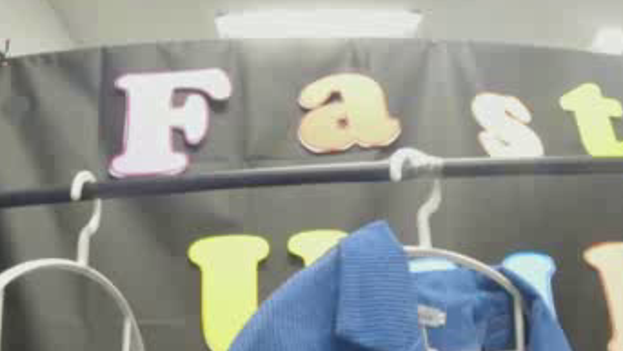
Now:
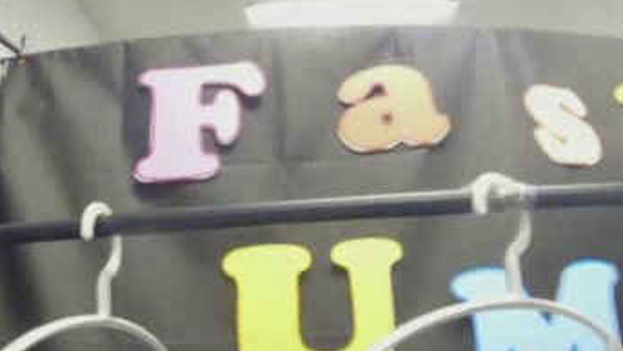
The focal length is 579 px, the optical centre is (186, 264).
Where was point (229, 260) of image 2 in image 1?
[195, 249]
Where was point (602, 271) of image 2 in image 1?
[540, 262]
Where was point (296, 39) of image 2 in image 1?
[261, 48]
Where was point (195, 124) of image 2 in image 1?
[166, 125]
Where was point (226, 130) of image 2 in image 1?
[194, 130]
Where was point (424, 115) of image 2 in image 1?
[376, 119]
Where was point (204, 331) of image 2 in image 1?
[170, 313]
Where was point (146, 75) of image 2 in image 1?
[121, 79]
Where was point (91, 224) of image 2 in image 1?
[79, 188]
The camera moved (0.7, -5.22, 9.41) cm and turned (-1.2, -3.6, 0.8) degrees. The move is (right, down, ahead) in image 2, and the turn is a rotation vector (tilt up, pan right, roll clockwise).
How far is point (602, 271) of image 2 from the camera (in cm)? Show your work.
Same point in image 1: (540, 262)
Lens distortion: too large to triangulate
Estimated depth ≈ 92.0 cm
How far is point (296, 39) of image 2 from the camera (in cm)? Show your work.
Same point in image 1: (261, 48)
Lens distortion: too large to triangulate
Estimated depth ≈ 128.2 cm
